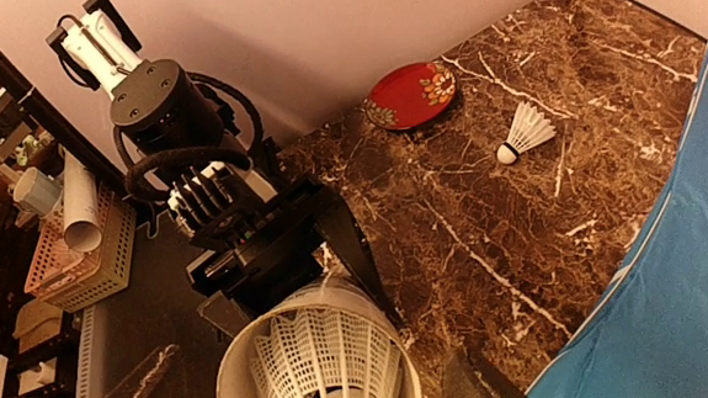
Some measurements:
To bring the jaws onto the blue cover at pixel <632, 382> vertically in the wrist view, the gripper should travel 215 mm down.
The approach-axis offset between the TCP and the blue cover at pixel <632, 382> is 92 mm.
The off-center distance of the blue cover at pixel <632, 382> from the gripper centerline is 290 mm to the right.
